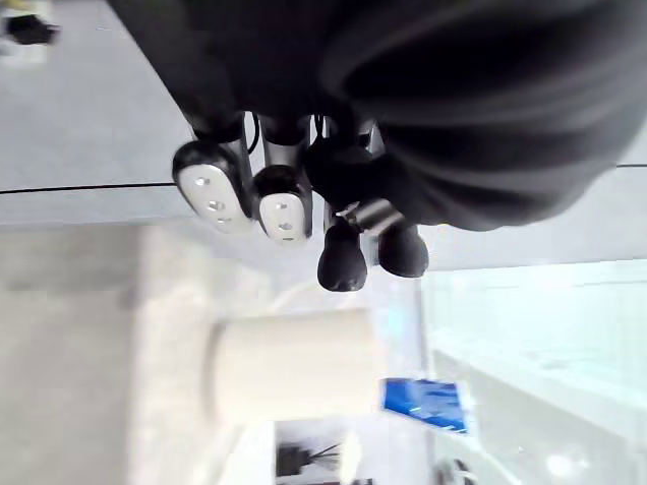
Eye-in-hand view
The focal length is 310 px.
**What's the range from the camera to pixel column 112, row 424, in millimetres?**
That's 116 mm.

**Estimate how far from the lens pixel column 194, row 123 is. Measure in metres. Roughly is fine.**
The depth is 0.08 m.

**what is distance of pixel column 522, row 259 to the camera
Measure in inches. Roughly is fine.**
Pixel column 522, row 259 sits about 24 in away.

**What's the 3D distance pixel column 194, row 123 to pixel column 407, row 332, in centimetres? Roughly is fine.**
They're about 58 cm apart.

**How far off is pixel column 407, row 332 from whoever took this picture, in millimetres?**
588 mm from the camera.

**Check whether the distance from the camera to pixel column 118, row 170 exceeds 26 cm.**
yes

